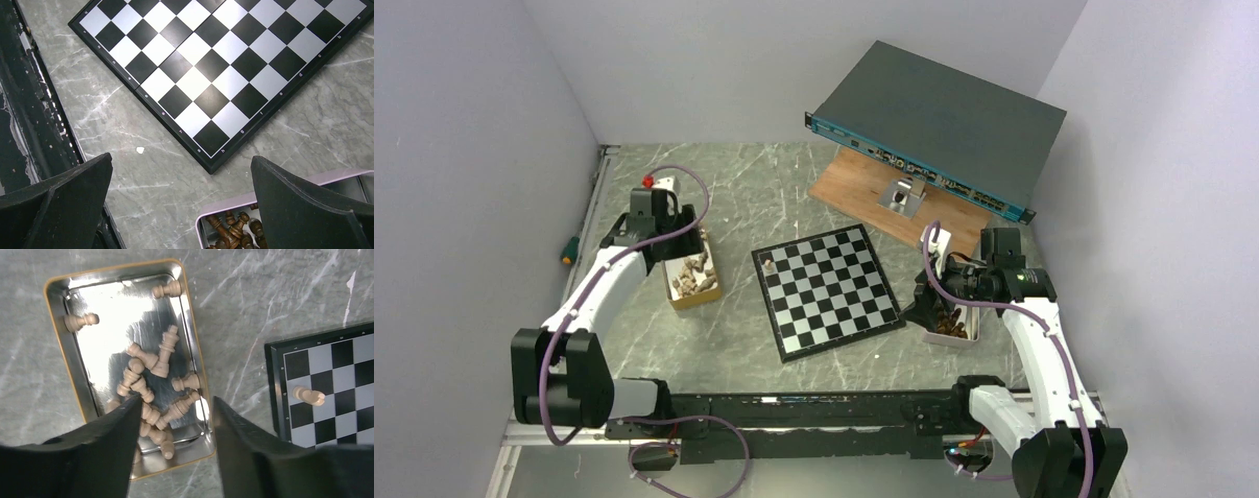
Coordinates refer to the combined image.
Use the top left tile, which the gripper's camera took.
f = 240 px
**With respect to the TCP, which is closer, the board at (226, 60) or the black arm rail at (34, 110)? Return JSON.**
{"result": "board"}

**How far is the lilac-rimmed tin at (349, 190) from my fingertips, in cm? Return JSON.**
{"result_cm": 22.8}

